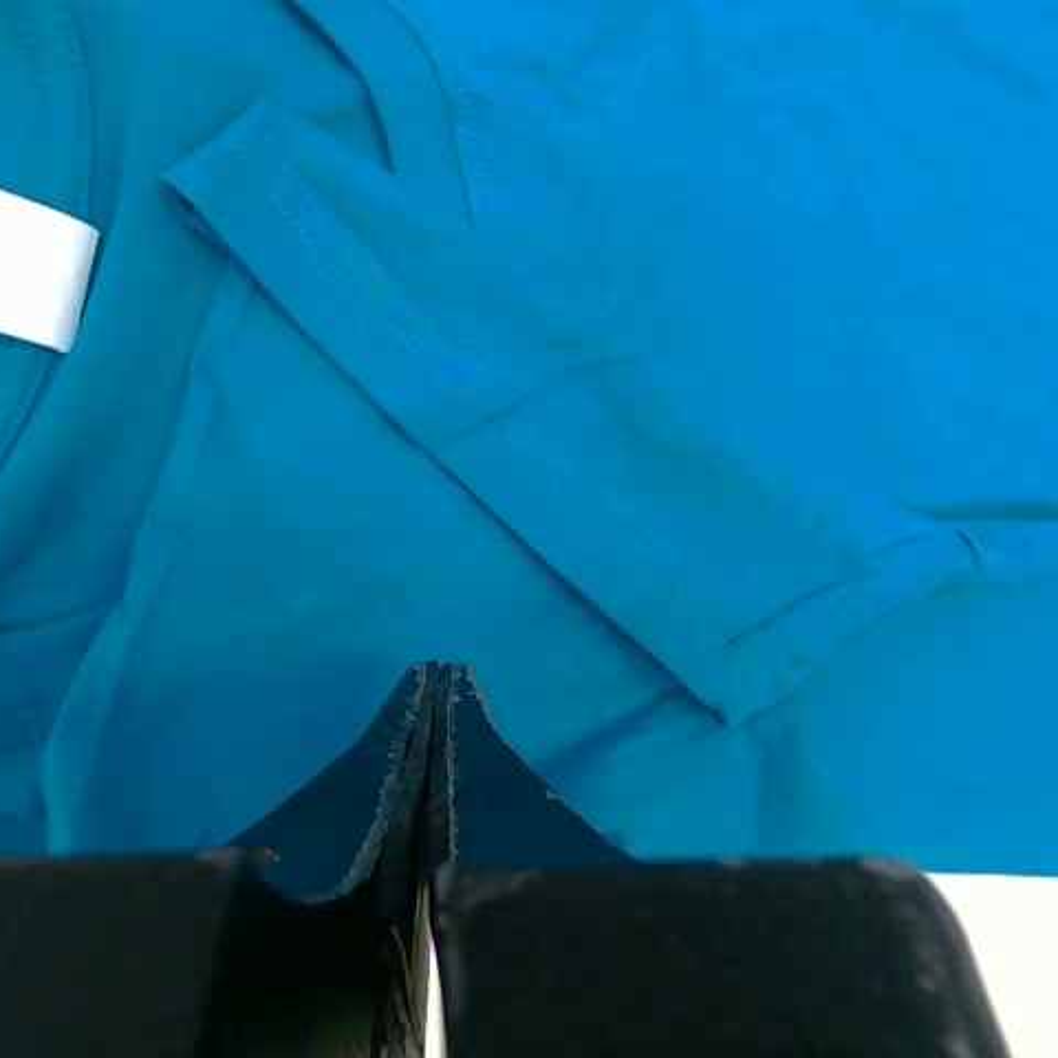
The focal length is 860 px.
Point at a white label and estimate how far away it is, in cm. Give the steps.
Position in the image: (23, 263)
Edges: (2, 332), (41, 205)
Size in the image = √((41 − 2)² + (332 − 205)²) = 133 px
Real size ≈ 2.6 cm
Depth = focal length × real size / size in the image = 860 × 2.6 / 133 = 16.8 cm
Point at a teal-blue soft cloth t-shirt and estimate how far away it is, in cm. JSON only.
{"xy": [679, 364], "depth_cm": 20.0}
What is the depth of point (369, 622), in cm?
18.2
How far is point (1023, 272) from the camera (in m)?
0.224
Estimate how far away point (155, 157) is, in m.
0.172
